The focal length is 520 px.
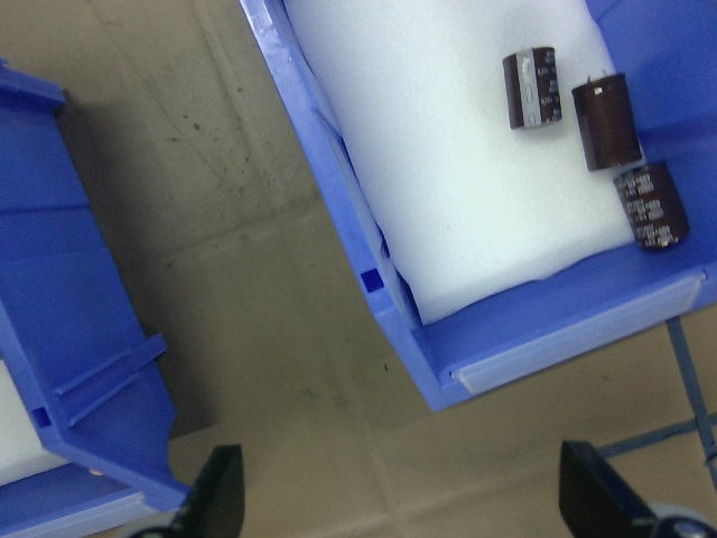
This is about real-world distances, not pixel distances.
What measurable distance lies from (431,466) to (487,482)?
0.04 m

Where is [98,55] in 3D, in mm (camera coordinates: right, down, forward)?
(-187, -150, 363)

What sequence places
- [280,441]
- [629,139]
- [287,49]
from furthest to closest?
[280,441] > [629,139] > [287,49]

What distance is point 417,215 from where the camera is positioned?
1.173 feet

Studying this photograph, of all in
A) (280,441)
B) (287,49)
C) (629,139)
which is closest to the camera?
(287,49)

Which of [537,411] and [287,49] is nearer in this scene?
[287,49]

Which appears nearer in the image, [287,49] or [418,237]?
[287,49]

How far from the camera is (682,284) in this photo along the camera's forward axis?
28.6 centimetres

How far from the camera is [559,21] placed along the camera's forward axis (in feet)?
1.10

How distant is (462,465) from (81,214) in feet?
1.09

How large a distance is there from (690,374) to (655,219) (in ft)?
0.44

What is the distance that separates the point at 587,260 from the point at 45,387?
33.4 cm

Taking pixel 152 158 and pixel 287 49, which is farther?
pixel 152 158

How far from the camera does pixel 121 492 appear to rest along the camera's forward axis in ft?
1.13

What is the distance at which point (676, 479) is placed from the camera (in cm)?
38.8

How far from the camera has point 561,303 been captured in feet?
1.04

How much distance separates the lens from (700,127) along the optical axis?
0.28 m

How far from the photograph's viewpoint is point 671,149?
311 millimetres

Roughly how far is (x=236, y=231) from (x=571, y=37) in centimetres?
26.2

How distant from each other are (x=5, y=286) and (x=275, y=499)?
251 millimetres

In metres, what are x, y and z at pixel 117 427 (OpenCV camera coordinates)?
(-0.150, 0.097, 0.315)

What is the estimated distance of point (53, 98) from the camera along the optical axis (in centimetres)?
35.1

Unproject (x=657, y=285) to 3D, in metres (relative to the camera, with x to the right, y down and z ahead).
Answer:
(0.165, 0.010, 0.291)
